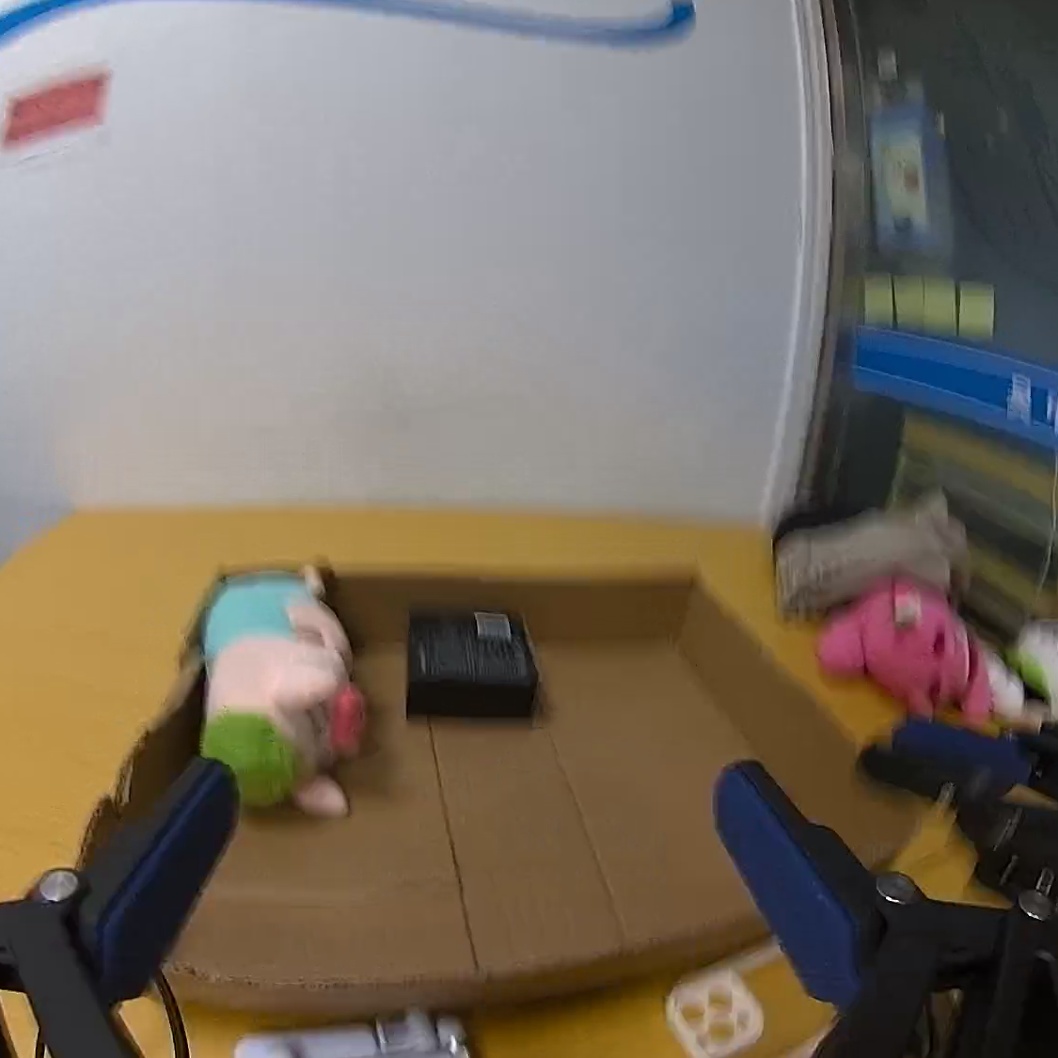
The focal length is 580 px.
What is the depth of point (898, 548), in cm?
57.4
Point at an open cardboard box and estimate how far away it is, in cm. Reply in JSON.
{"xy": [729, 640], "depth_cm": 47.1}
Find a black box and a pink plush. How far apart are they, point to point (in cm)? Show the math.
Black box: pixel (472, 664), depth: about 43.4 cm
Pink plush: pixel (907, 651), depth: about 47.1 cm
Offset across the image: about 44.6 cm
Depth offset = 47.1 - 43.4 = 3.7 cm
Total distance = sqrt(offset across the image^2 + depth offset^2) = sqrt(44.6^2 + 3.7^2) = 44.8 cm
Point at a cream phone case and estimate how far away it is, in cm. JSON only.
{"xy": [729, 1025], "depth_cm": 21.7}
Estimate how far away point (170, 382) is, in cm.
78.6
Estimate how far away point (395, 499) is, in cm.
94.1
